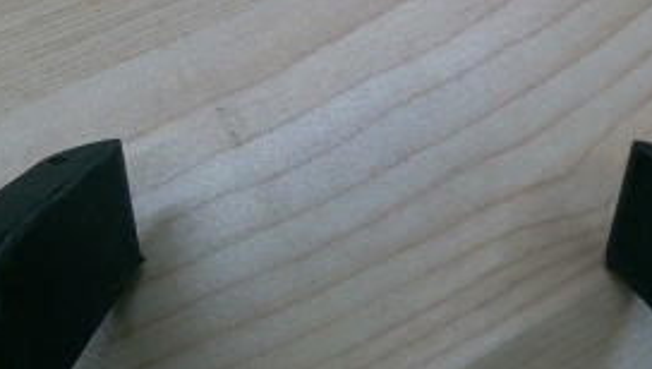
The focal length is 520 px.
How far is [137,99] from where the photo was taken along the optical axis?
0.359 ft

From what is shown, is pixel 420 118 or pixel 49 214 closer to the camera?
pixel 49 214

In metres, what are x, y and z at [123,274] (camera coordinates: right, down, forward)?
(-0.033, 0.015, 0.085)

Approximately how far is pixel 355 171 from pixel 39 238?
0.057 metres

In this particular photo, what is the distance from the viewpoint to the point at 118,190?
0.082 meters

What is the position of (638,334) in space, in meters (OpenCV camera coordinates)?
(0.056, 0.027, 0.091)

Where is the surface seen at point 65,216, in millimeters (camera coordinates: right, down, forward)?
(-34, 4, 69)

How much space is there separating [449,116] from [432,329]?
1.72 inches

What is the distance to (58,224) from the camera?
0.222 ft

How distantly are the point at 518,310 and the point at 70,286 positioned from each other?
0.073 meters

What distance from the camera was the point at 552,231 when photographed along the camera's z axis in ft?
0.323

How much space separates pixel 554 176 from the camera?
0.103 metres

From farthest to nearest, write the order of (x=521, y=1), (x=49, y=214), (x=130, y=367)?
1. (x=521, y=1)
2. (x=130, y=367)
3. (x=49, y=214)

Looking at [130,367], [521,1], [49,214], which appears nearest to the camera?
[49,214]

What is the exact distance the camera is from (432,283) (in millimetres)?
95

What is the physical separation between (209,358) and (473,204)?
56 millimetres

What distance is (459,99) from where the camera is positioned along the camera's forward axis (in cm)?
11.0

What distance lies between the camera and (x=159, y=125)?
10.7 cm

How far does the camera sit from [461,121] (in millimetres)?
108

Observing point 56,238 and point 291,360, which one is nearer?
point 56,238

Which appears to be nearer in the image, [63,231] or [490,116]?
[63,231]

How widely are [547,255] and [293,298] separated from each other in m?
0.048

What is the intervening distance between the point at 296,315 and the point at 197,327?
0.017 meters
